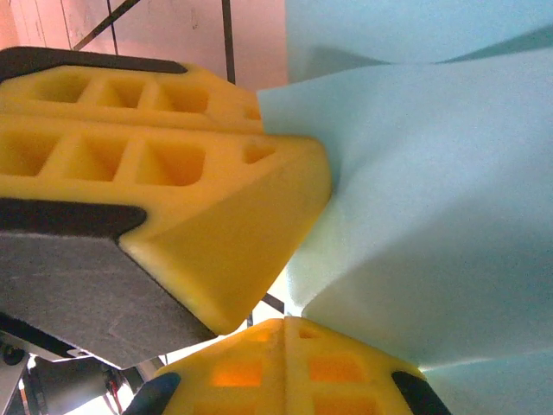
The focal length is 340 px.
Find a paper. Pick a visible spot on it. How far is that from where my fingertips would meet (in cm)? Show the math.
Where the fingertips would meet: pixel (283, 337), depth ≈ 9.3 cm
Paper: pixel (425, 261), depth ≈ 6.1 cm
Ahead = object depth - fingertip depth = 6.1 - 9.3 = -3.2 cm
Right of the fingertips ≈ 2.5 cm
Down from the fingertips ≈ -2.5 cm
Total distance = sqrt(ahead^2 + right^2 + down^2) = sqrt((-3.2)^2 + 2.5^2 + (-2.5)^2) = 4.8 cm
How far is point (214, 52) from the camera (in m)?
0.098
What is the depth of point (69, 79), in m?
0.069
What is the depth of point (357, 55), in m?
0.062
